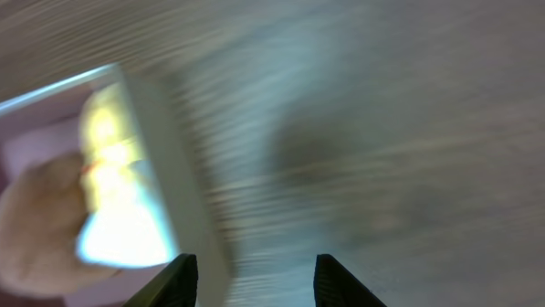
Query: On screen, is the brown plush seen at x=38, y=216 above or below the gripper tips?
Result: above
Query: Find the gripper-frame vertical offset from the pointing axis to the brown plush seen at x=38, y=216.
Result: 0.051 m down
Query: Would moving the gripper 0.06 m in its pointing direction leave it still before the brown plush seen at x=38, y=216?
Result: yes
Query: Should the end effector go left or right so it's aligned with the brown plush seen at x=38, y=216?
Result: left
